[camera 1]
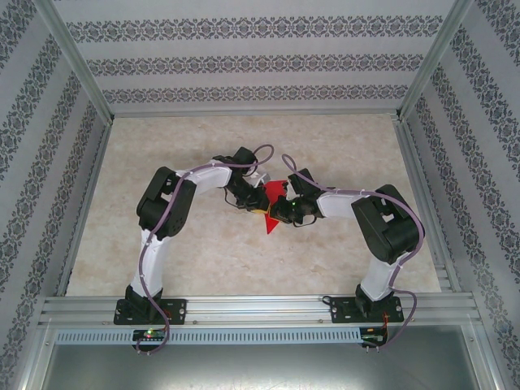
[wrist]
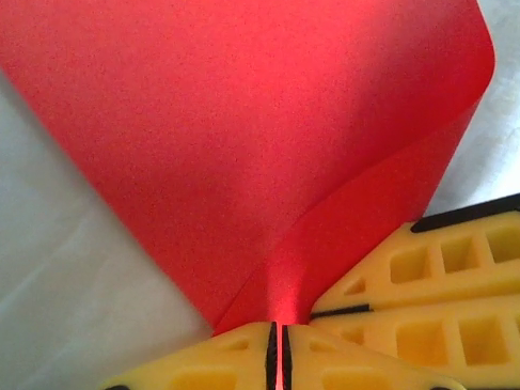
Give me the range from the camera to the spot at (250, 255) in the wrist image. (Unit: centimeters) approximately 8.8 cm
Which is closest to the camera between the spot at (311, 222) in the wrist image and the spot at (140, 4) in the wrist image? the spot at (140, 4) in the wrist image
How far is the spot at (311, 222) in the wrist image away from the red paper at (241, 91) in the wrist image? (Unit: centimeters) approximately 3.8 cm
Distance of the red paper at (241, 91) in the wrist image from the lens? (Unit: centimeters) approximately 7.3 cm
